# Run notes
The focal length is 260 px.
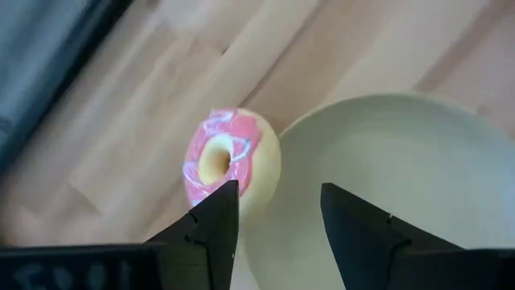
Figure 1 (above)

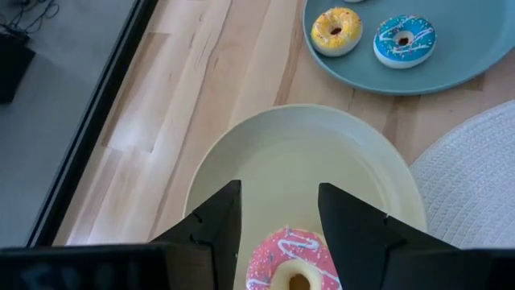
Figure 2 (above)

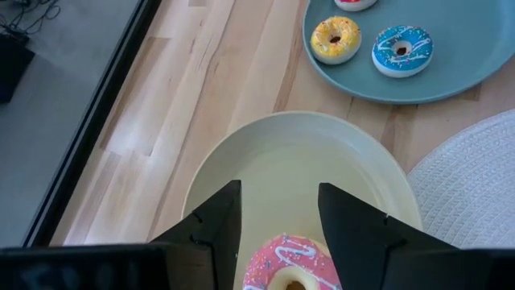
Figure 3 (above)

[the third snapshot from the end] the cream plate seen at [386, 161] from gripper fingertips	119 mm.
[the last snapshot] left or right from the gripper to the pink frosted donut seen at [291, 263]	Right.
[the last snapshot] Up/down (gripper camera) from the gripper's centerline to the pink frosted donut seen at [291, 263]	Down.
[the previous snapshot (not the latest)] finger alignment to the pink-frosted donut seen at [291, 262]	Right by 13 mm and down by 88 mm.
